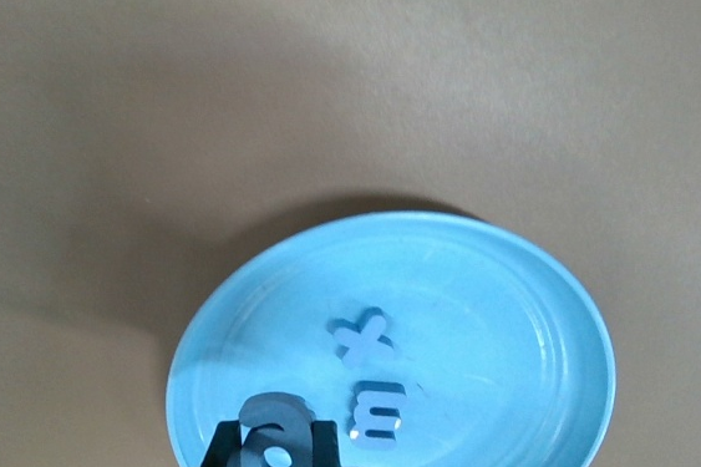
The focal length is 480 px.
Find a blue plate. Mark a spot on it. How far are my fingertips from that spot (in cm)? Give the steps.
Where the fingertips would meet: at (276, 449), depth ≈ 16.4 cm
Blue plate: at (447, 309), depth ≈ 21.0 cm
Ahead = object depth - fingertip depth = 21.0 - 16.4 = 4.6 cm
Right of the fingertips ≈ 7.2 cm
Down from the fingertips ≈ -4.4 cm
Distance = √(ahead² + right² + down²) = √(4.6² + 7.2² + (-4.4)²) = 9.6 cm
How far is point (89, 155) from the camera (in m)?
0.188
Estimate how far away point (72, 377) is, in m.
0.229
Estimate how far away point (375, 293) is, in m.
0.206
